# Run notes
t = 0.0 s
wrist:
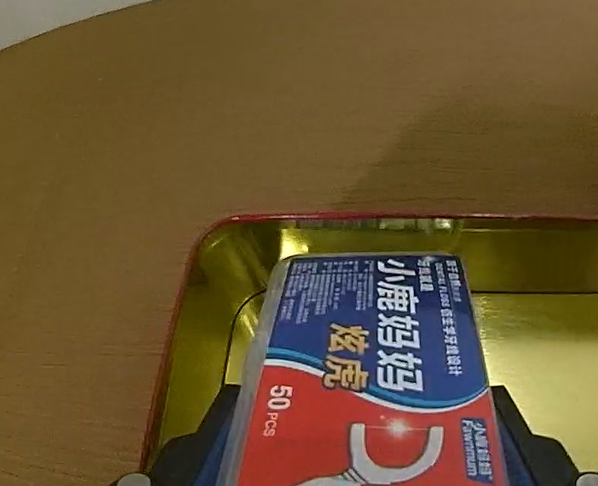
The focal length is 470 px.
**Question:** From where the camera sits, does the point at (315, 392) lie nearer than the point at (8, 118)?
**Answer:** yes

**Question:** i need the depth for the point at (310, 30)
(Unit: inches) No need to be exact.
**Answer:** 11 in

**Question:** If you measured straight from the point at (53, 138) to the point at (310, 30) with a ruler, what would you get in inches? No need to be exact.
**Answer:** 7 in

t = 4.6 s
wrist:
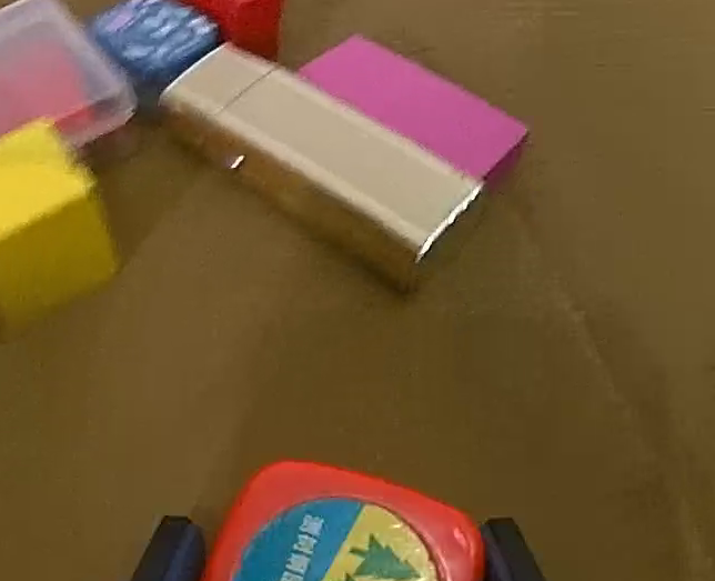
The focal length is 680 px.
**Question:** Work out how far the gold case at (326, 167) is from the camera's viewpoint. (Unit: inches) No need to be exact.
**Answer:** 6 in

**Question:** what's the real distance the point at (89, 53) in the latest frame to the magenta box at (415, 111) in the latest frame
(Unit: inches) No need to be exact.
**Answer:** 3 in

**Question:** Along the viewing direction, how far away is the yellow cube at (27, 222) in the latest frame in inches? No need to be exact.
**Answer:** 5 in

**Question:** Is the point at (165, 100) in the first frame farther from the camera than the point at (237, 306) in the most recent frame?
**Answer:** yes

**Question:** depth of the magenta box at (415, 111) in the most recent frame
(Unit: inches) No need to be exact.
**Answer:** 7 in

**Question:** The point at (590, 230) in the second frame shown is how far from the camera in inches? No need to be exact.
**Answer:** 7 in

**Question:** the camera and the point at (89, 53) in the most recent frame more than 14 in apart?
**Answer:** no

